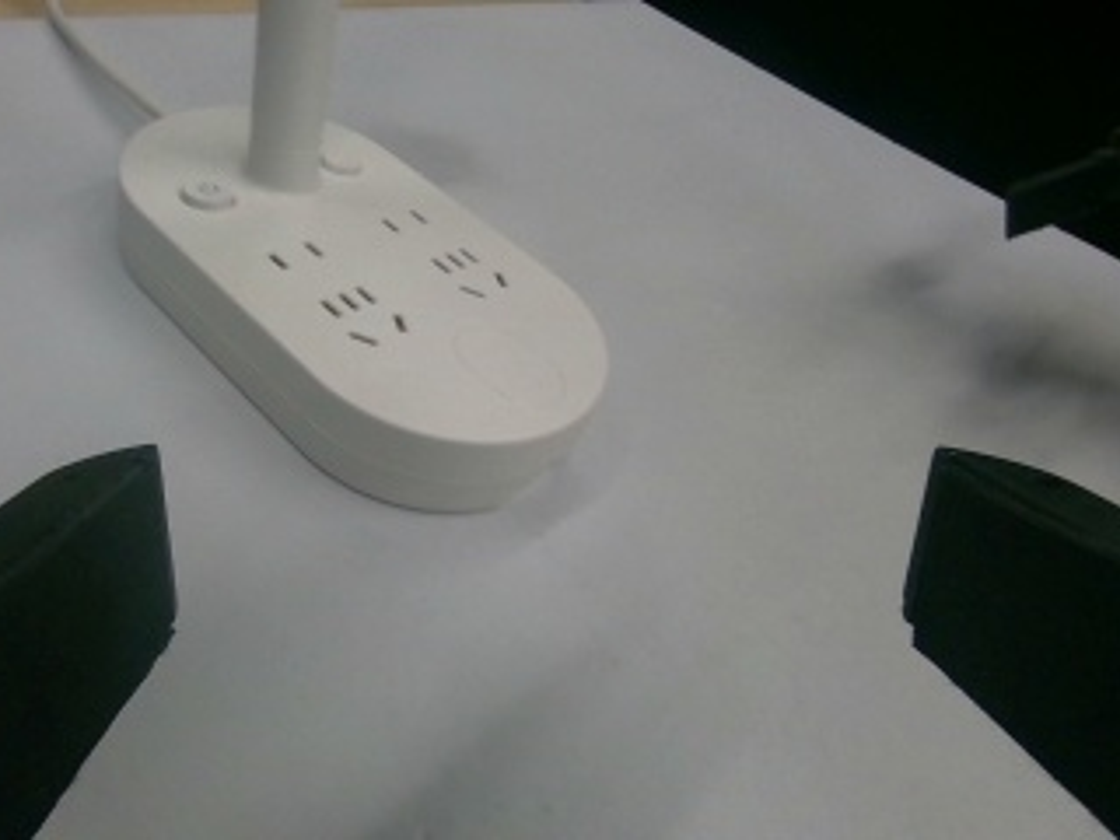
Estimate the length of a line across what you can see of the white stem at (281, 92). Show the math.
Physical size: about 2.1 cm
Endpoints: (253, 90), (327, 97)
Size in the image = sqrt((327 - 253)^2 + (97 - 90)^2) = 74 px
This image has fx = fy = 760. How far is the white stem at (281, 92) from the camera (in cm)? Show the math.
Distance = focal length * physical size / size in the image = 760 * 2.1 / 74 = 21.6 cm
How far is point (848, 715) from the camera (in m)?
0.20
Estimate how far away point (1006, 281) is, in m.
0.43
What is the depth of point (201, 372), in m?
0.22
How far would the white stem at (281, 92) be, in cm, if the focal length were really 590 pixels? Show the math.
Distance = focal length * physical size / size in the image = 590 * 2.1 / 74 = 16.7 cm
